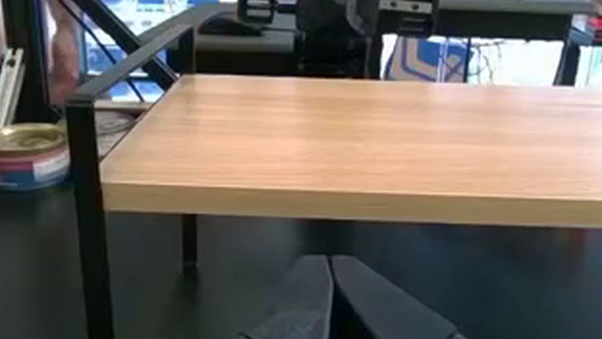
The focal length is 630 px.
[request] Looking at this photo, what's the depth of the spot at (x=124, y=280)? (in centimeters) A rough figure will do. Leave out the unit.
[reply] 44
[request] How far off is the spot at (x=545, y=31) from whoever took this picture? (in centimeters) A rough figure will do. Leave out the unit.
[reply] 111
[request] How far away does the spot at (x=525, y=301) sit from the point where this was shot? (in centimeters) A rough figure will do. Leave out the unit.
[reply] 43
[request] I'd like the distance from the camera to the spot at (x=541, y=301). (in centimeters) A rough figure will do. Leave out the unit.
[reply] 44
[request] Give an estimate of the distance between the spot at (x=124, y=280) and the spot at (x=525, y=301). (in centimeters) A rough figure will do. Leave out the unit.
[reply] 28
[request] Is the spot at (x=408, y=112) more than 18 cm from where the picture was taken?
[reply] yep
